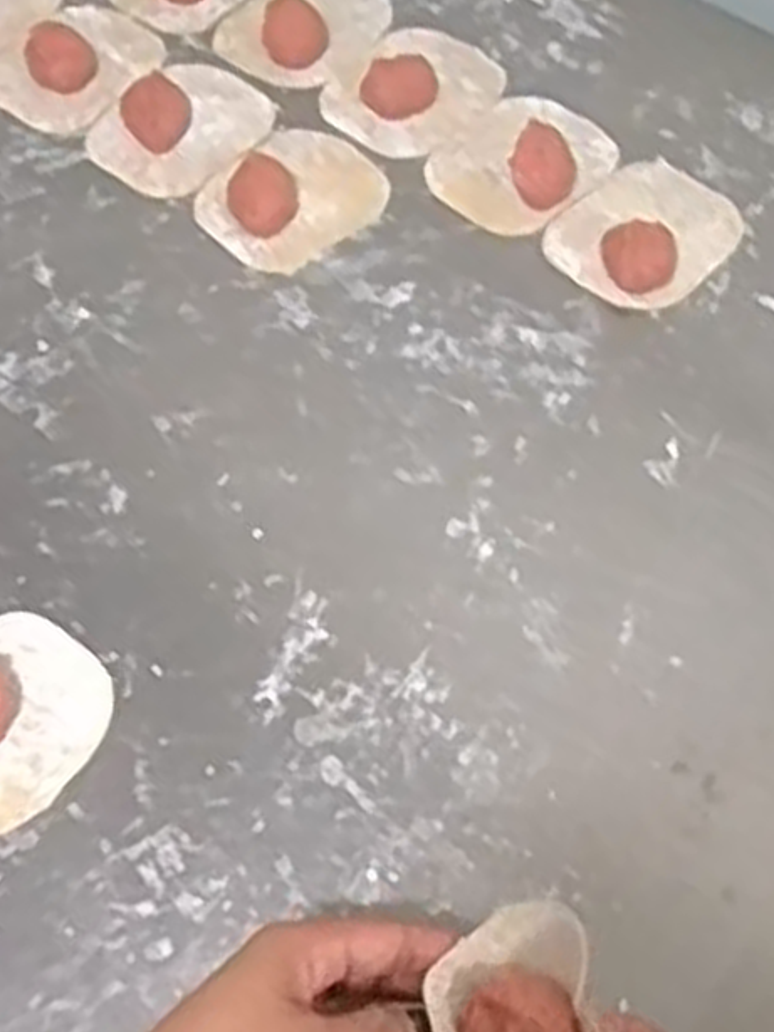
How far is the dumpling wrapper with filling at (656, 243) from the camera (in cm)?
63.5
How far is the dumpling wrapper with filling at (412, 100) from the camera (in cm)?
68.5
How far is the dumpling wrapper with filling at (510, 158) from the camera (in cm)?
65.8
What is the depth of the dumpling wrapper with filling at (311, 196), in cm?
65.1
